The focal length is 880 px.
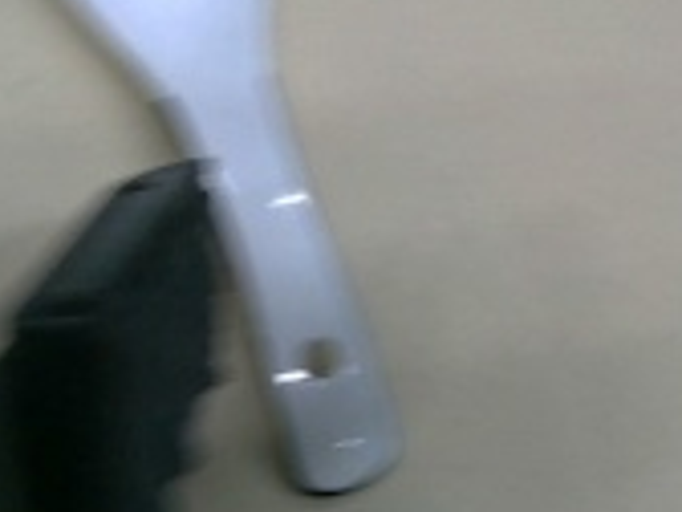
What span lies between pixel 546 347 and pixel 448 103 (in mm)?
52

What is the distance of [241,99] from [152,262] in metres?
0.08

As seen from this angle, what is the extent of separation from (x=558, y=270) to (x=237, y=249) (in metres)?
0.06

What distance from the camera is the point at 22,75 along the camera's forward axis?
15.4 cm

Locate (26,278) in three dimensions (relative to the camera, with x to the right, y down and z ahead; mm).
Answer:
(-49, 3, 142)

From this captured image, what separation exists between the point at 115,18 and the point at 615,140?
10.4 cm

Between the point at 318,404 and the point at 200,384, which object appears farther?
the point at 318,404

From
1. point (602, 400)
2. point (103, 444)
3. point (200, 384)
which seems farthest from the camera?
point (602, 400)

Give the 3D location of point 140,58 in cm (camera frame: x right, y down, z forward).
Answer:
(-3.5, -3.4, 15.4)

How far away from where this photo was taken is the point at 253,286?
14.9cm

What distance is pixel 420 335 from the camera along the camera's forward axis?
0.514 feet

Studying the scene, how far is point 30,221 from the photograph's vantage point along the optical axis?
146 mm

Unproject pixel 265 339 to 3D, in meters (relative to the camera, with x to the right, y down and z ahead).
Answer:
(-0.012, 0.013, 0.147)

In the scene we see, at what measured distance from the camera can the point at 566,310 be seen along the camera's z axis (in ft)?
0.55

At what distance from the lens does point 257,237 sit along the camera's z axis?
5.94 inches

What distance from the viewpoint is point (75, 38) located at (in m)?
0.16

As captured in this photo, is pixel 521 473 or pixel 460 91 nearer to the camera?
pixel 521 473

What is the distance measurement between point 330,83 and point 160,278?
0.313ft

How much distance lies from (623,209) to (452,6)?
2.22 inches

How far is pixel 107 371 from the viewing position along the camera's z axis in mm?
73

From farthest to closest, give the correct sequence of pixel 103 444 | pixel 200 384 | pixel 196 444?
pixel 196 444, pixel 200 384, pixel 103 444

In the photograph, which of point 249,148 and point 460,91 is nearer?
point 249,148

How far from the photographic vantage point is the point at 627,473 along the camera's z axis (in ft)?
0.52
